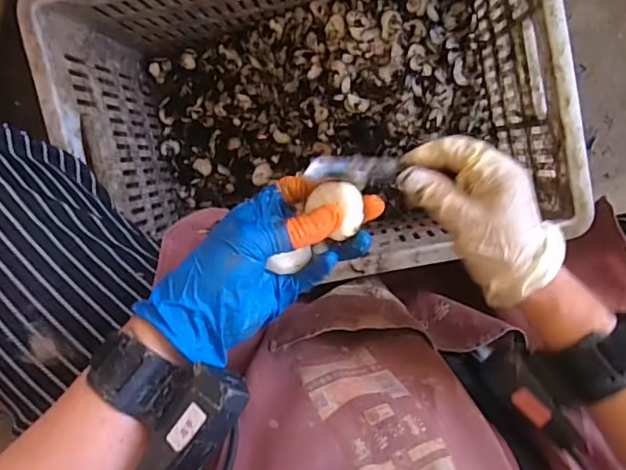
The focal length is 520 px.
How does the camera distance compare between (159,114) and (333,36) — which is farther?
(159,114)

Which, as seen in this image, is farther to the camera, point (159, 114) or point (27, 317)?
point (159, 114)

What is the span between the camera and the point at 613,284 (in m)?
0.43

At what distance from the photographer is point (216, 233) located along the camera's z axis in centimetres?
33.9

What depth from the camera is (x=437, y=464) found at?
313 millimetres

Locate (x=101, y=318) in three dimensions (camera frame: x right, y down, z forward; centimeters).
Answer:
(-15.4, 6.0, 39.4)

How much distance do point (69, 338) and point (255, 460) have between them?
16.0 centimetres

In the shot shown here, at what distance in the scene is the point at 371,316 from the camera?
1.393 ft

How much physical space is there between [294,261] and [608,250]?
11.91 inches

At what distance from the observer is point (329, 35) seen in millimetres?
583

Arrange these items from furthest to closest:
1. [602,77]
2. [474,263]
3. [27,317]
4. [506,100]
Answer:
[602,77] > [506,100] > [27,317] > [474,263]

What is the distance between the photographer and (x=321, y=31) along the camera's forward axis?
0.58 meters

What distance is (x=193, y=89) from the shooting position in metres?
0.70

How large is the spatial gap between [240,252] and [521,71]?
370 mm

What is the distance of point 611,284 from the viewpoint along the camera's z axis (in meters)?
0.43

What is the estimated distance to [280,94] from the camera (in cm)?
63.9

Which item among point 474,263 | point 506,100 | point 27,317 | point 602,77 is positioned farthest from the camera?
point 602,77

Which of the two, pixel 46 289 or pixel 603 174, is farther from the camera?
pixel 603 174

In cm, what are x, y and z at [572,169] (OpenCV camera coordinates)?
(23.3, -5.9, 45.6)

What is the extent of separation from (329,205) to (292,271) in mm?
53

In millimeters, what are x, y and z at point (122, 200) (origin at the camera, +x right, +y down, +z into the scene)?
(-201, -37, 562)

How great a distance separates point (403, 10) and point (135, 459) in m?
0.54

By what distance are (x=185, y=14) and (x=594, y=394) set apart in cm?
51.9
